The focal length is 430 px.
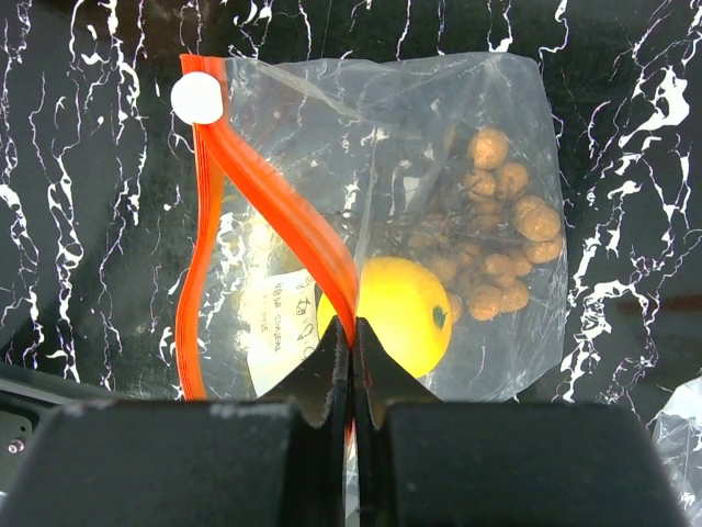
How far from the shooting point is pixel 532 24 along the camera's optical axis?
300 mm

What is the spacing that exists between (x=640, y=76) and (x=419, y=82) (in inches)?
6.04

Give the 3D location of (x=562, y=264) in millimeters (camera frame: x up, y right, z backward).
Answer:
(3, 163, -336)

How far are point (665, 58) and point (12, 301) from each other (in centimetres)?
59.2

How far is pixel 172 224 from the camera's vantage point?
1.228ft

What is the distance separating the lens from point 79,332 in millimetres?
415

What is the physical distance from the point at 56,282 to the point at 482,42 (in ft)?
1.40

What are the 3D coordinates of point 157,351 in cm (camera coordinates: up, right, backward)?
(-8.0, -18.9, -40.8)

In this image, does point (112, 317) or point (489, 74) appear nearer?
point (489, 74)

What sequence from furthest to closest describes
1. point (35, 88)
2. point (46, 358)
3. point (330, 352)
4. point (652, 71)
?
1. point (46, 358)
2. point (35, 88)
3. point (652, 71)
4. point (330, 352)

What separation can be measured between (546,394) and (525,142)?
209 mm

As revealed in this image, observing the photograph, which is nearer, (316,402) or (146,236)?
(316,402)

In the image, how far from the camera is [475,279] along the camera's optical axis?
1.165 feet

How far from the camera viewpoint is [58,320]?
16.34 inches

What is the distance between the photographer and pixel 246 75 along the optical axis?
344mm

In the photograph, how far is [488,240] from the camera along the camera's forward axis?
1.138ft

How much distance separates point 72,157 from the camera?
0.37m
